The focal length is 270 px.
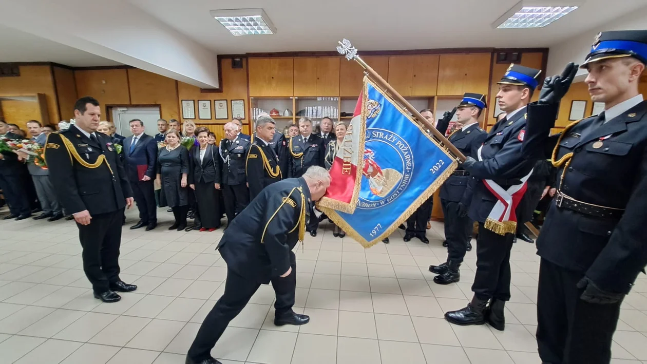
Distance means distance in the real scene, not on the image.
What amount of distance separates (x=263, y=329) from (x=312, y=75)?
459 centimetres

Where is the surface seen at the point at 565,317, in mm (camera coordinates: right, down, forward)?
(1142, 640, 1278)

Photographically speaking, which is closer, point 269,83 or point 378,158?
point 378,158

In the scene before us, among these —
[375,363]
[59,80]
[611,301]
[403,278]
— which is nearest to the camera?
[611,301]

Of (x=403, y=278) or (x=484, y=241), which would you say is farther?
(x=403, y=278)

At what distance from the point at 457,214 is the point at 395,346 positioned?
1340 mm

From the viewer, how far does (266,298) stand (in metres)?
2.40

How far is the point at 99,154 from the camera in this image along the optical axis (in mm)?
2240

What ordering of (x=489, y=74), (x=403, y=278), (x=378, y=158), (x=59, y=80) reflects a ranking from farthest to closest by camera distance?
(x=59, y=80)
(x=489, y=74)
(x=403, y=278)
(x=378, y=158)

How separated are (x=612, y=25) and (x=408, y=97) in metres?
2.80

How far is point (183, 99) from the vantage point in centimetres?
593

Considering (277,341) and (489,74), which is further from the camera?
(489,74)

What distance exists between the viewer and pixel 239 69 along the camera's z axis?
18.4 ft

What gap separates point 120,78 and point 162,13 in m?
3.49

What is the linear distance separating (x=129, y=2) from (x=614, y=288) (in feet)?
15.8

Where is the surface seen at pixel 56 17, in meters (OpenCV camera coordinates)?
(-2.55, -1.58, 2.59)

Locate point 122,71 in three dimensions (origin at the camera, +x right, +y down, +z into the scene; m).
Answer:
(-4.49, -2.47, 6.07)

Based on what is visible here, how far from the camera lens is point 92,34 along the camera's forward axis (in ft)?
9.46

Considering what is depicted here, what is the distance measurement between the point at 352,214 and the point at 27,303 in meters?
2.85

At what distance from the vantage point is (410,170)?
2049 millimetres

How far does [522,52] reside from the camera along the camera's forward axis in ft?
16.1

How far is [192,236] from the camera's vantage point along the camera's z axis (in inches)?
152

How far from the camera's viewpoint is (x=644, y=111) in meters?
1.04
